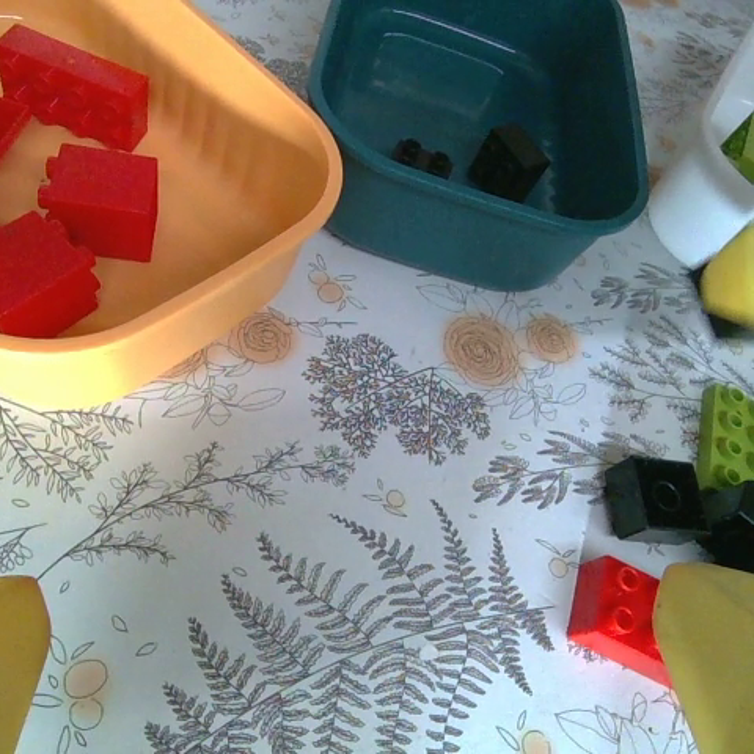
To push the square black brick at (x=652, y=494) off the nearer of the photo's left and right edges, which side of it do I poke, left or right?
left
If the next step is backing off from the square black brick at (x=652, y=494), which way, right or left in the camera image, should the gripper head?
left
